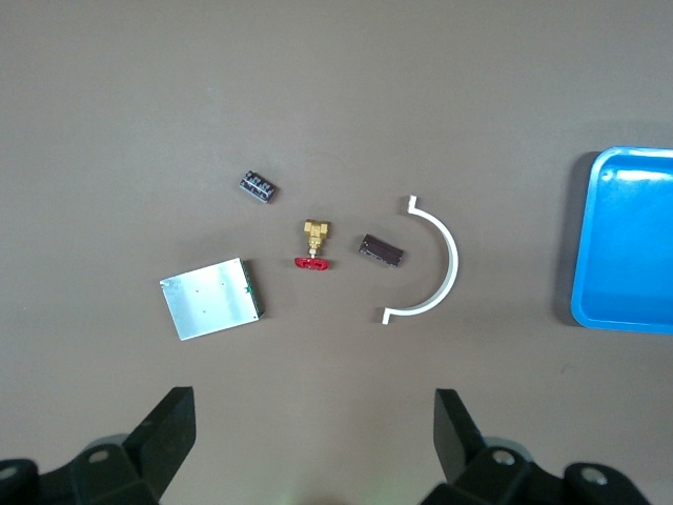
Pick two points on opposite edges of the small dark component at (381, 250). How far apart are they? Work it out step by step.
True size ≈ 6.4 cm
Edge pixels: (362, 242), (401, 259)
Size in the image = √((401 − 362)² + (259 − 242)²) = 43 px
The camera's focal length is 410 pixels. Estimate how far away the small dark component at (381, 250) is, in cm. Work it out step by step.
Depth = focal length × true size / size in the image = 410 × 6.4 / 43 = 61.0 cm
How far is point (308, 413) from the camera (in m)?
0.67
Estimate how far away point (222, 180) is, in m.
0.63
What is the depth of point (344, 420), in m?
0.67
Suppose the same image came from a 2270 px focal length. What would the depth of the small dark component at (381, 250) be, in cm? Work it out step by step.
Depth = focal length × true size / size in the image = 2270 × 6.4 / 43 = 337.9 cm
